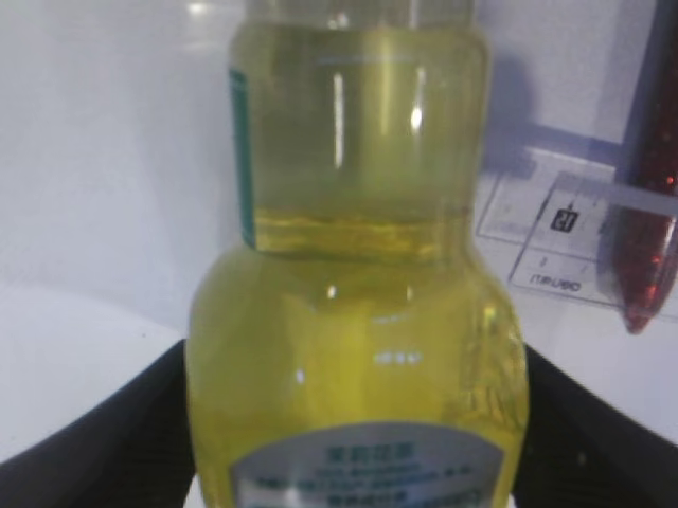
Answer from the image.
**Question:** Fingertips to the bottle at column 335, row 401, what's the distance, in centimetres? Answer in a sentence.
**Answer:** The straight-line distance between the gripper tips and the bottle at column 335, row 401 is 4.0 centimetres.

